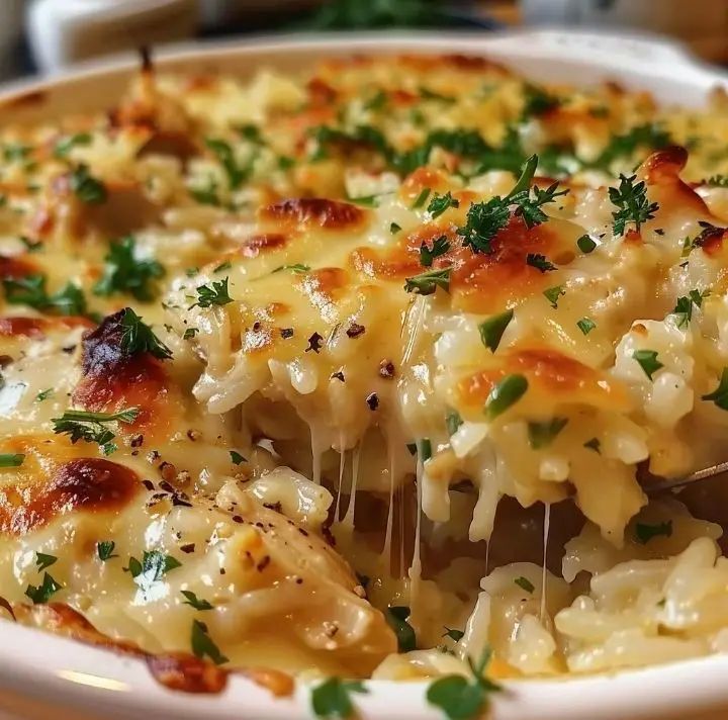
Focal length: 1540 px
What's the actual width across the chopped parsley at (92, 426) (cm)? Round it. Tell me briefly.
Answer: The chopped parsley at (92, 426) is roughly 1 centimetre across.
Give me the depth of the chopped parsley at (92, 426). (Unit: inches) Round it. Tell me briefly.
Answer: The chopped parsley at (92, 426) is at a depth of 13 inches.
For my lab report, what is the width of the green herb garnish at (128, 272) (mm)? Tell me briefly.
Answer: The span of the green herb garnish at (128, 272) from edge to edge is 16 millimetres.
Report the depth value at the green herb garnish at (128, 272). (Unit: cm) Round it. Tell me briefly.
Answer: In this image, the depth of the green herb garnish at (128, 272) is roughly 42 centimetres.
